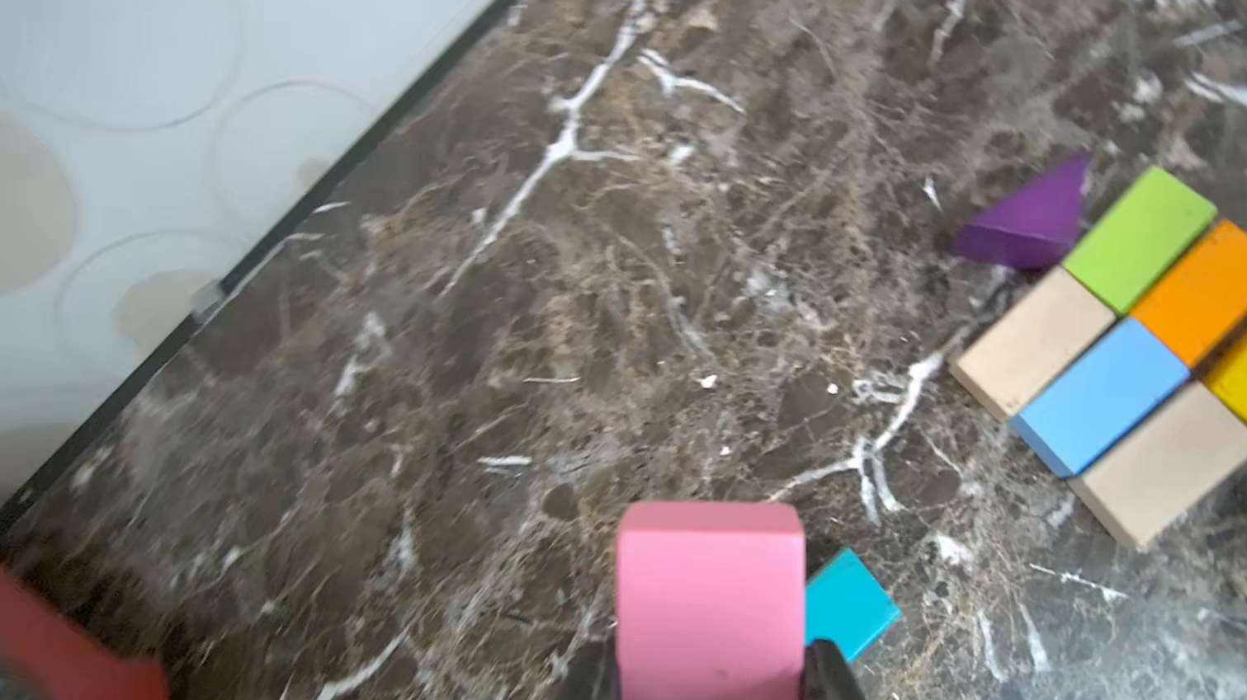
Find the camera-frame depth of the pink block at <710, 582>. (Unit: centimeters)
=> 8.5 cm.
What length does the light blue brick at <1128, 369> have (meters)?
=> 0.064 m.
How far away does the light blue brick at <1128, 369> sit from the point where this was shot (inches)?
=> 8.6 in.
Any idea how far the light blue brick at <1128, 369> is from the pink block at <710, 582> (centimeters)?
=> 21.6 cm.
